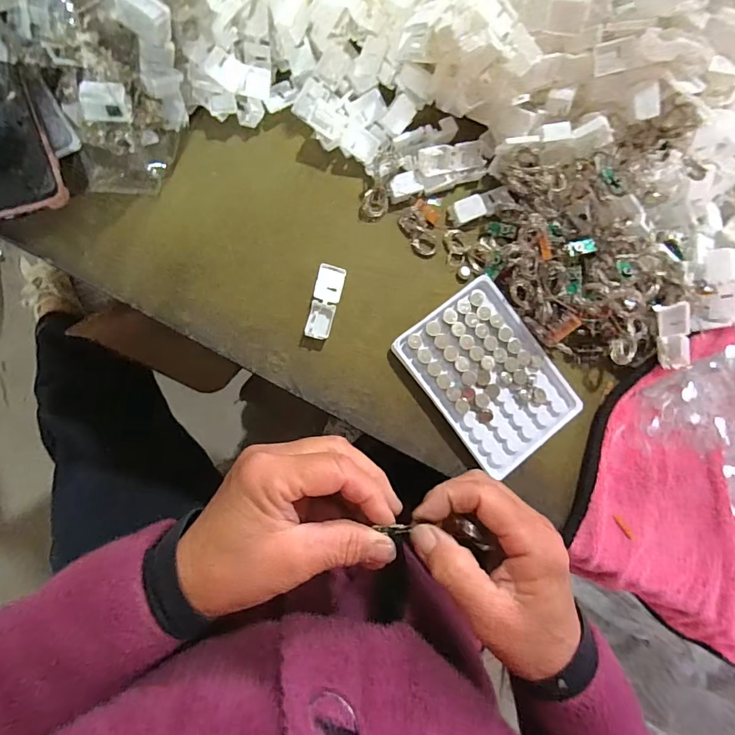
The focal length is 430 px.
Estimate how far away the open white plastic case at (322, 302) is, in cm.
32.1
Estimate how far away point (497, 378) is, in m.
0.323
